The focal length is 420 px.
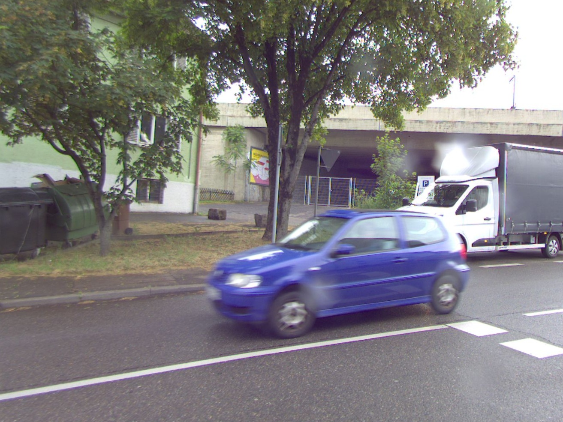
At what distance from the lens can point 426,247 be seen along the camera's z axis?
568 centimetres

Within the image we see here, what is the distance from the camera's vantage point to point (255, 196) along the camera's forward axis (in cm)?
3463

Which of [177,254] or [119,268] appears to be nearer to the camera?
[119,268]

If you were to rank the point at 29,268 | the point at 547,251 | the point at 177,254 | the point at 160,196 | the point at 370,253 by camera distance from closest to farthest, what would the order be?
1. the point at 370,253
2. the point at 29,268
3. the point at 177,254
4. the point at 547,251
5. the point at 160,196

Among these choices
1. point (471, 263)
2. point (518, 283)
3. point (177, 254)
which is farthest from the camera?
point (177, 254)

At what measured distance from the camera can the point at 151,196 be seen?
732 inches

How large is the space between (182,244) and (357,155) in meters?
31.6

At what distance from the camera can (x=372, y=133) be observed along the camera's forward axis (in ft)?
107

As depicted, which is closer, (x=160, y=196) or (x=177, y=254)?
(x=177, y=254)

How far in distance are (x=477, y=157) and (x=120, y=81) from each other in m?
9.22

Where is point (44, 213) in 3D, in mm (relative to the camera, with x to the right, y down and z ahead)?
(-5165, 56, 9896)

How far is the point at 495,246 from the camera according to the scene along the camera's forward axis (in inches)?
450

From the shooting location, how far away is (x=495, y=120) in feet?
92.0

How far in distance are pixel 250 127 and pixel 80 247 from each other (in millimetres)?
24308

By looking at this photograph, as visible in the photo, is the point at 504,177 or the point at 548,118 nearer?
the point at 504,177

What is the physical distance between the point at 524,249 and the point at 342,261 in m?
10.9

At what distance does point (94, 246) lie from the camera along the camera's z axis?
33.9ft

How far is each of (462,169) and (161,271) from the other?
8.37m

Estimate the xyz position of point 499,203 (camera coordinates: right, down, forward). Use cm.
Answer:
(609, -20, 1122)

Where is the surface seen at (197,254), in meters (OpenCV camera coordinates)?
(-1.94, 0.98, 10.20)

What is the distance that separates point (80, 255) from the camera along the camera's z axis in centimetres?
962

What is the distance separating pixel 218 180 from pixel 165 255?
78.8ft

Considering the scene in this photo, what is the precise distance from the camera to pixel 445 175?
38.9 ft
